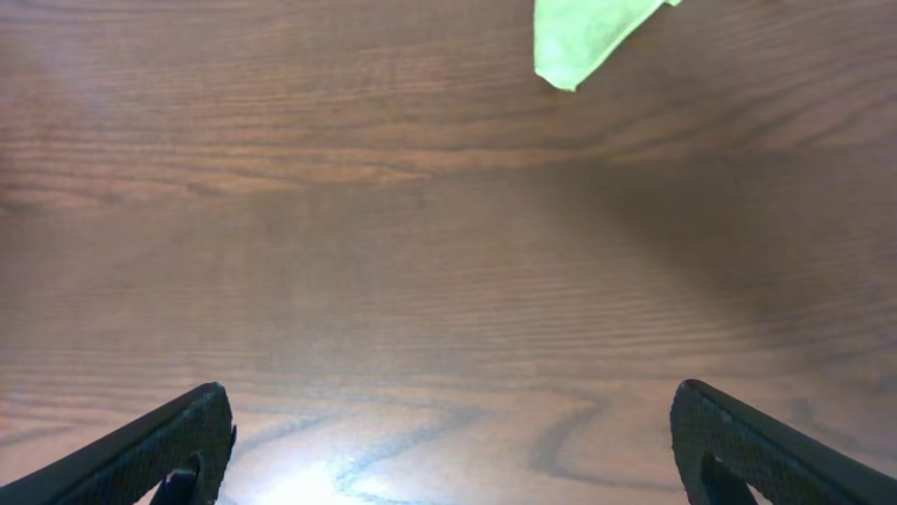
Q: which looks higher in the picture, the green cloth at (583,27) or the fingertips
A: the green cloth at (583,27)
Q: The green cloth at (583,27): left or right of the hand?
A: right
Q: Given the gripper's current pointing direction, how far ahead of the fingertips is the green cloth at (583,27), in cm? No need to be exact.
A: 34
